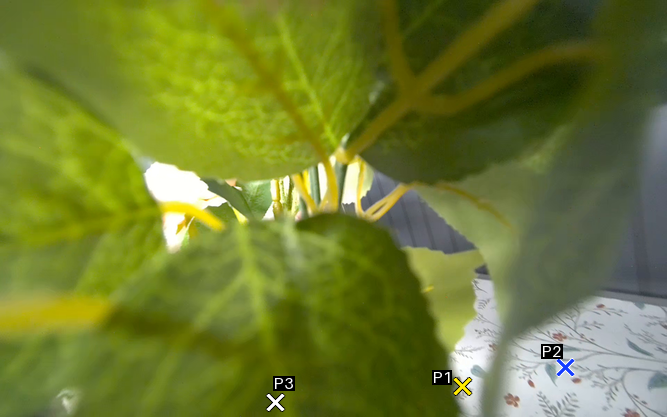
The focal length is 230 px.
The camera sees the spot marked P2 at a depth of 32.4 cm.
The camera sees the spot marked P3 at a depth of 4.6 cm.
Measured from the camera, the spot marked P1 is 34.8 cm away.
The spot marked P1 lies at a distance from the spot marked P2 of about 13.8 cm.
